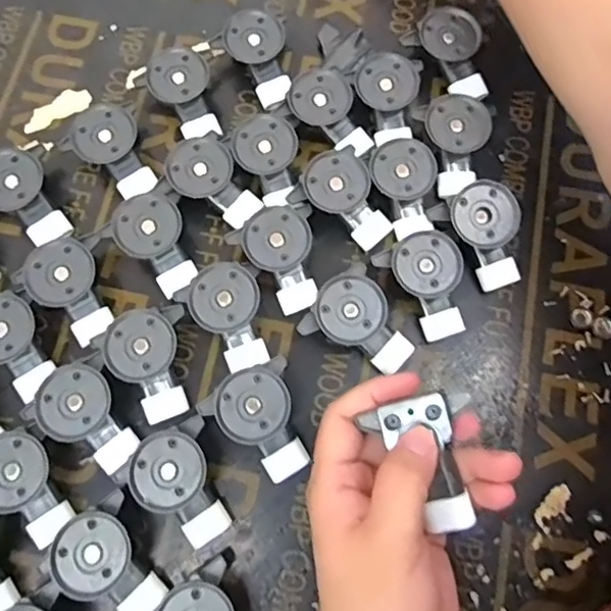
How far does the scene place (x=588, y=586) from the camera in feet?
1.150

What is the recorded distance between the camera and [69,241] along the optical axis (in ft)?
1.257

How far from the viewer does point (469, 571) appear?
35.5 centimetres

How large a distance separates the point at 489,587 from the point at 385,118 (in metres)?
0.304

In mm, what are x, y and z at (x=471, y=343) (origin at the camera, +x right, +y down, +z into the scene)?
(107, 24, 387)

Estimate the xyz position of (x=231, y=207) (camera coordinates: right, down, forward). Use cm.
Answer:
(-5.0, -6.6, 40.4)

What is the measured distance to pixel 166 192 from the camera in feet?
1.281

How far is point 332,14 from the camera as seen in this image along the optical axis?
17.86 inches

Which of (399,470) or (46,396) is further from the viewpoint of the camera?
(46,396)

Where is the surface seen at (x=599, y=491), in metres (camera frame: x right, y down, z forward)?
(0.177, 0.111, 0.364)

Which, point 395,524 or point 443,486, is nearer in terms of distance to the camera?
point 395,524

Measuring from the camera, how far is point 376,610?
0.842 ft

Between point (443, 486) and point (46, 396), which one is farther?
point (46, 396)

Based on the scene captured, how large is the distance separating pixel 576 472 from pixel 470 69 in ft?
0.914

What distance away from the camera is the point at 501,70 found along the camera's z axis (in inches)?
17.36

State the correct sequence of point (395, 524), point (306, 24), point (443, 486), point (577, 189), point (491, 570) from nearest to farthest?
point (395, 524)
point (443, 486)
point (491, 570)
point (577, 189)
point (306, 24)

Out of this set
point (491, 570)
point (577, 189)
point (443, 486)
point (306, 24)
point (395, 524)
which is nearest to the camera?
point (395, 524)

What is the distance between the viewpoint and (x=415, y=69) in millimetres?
410

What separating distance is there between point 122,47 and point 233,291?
224 millimetres

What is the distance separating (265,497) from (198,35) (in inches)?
13.25

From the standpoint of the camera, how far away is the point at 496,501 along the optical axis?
0.285 m

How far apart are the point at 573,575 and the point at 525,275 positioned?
0.182 meters

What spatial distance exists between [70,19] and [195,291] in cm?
25.5
